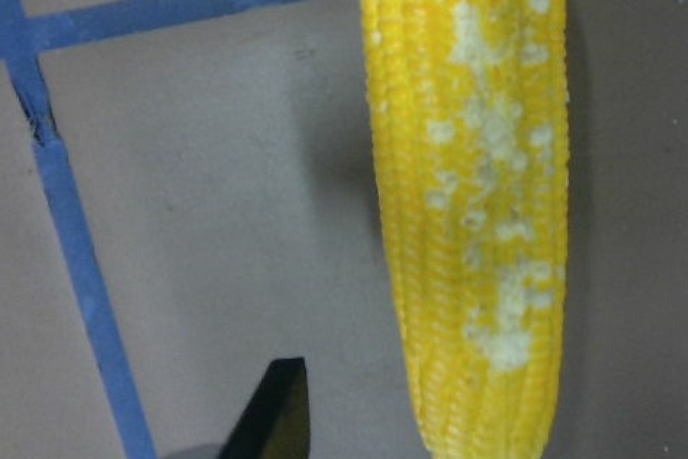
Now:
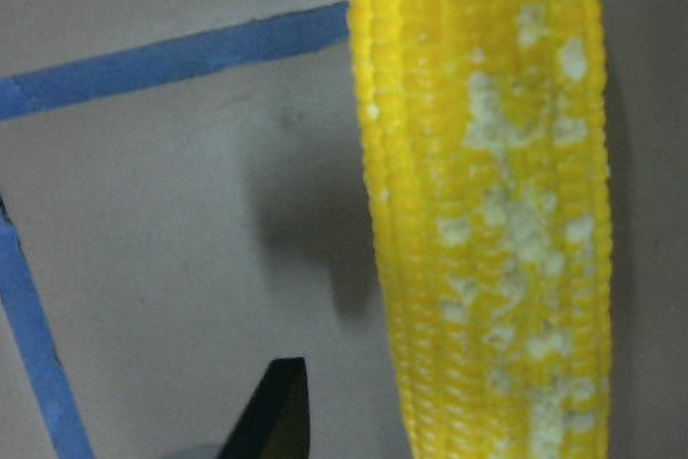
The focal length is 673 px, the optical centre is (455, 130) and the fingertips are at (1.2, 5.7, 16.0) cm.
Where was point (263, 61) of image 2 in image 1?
[281, 4]
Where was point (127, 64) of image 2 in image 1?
[166, 3]
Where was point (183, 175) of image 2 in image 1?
[210, 99]
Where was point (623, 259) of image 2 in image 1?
[583, 181]
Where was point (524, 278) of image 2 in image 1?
[495, 172]
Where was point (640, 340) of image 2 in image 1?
[597, 253]
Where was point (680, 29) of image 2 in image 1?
out of view
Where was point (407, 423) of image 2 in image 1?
[397, 303]
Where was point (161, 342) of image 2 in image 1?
[186, 245]
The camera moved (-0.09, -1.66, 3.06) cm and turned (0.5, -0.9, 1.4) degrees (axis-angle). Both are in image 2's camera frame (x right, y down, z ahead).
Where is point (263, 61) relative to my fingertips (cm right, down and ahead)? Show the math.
Same point in image 1: (281, 4)
Lens distortion: small
Without the rotation = (281, 4) rotated by (-0.5, 0.9, -1.4) degrees = (290, 15)
Parallax in y = 15 - 61 = -46 px
Pixels from centre = 15 - 130 = -115 px
Depth = (focal length * move down - pixels from centre * move ahead) / parallax = (673 * (-1.66) - (-115) * 3.06) / (-46) = (-1117.18 - (-351.9)) / (-46) = -765.28 / (-46) = 16.6 cm
Right of the camera = (x - centre x) * depth / focal length = (263 - 455) * 16.6 / 673 = -4.7 cm
Down from the camera = (y - centre y) * depth / focal length = (61 - 130) * 16.6 / 673 = -1.7 cm
Offset = (right, down, depth) - fingertips = (-4.7, -1.7, 16.6) - (1.2, 5.7, 16.0) = (-5.9, -7.4, 0.6) cm
Between the fingers? no
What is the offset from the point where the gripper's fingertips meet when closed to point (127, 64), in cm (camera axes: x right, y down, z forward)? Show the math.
Same point in image 1: (166, 3)
Lens distortion: small
Without the rotation = (166, 3) rotated by (-0.5, 0.9, -1.4) degrees = (176, 17)
Parallax in x = 176 - 127 = 49 px
Pixels from centre = 176 - 455 = -279 px
Depth = (focal length * move right - pixels from centre * move ahead) / parallax = (673 * (-0.09) - (-279) * 3.06) / 49 = (-60.57 - (-853.74)) / 49 = 793.17 / 49 = 16.2 cm
Right of the camera = (x - centre x) * depth / focal length = (127 - 455) * 16.2 / 673 = -7.9 cm
Down from the camera = (y - centre y) * depth / focal length = (64 - 130) * 16.2 / 673 = -1.6 cm
Offset = (right, down, depth) - fingertips = (-7.9, -1.6, 16.2) - (1.2, 5.7, 16.0) = (-9.1, -7.3, 0.2) cm
Between the fingers? no
